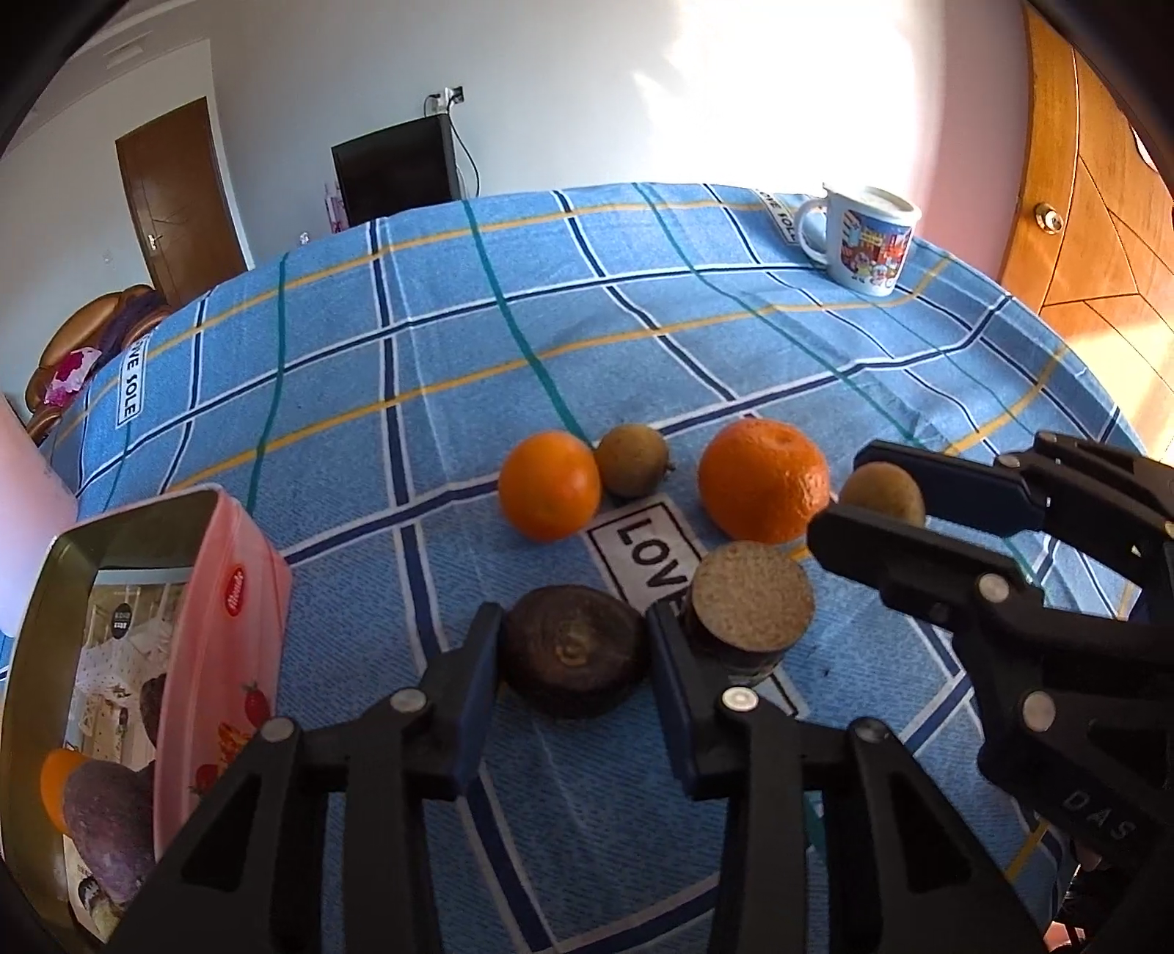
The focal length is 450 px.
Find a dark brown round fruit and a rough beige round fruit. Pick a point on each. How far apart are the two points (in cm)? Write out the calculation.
Dark brown round fruit: pixel (572, 650), depth ≈ 10.1 cm
Rough beige round fruit: pixel (633, 465), depth ≈ 15.5 cm
Gap across the image ≈ 5.2 cm
Depth gap = 15.5 - 10.1 = 5.4 cm
Straight-line distance = √(gap across the image² + depth gap²) = √(5.2² + 5.4²) = 7.5 cm
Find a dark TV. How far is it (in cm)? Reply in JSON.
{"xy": [401, 166], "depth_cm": 119.9}
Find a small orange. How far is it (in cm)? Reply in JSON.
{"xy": [764, 481], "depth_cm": 13.1}
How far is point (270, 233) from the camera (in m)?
2.382
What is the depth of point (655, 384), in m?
0.216
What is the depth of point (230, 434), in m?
0.208
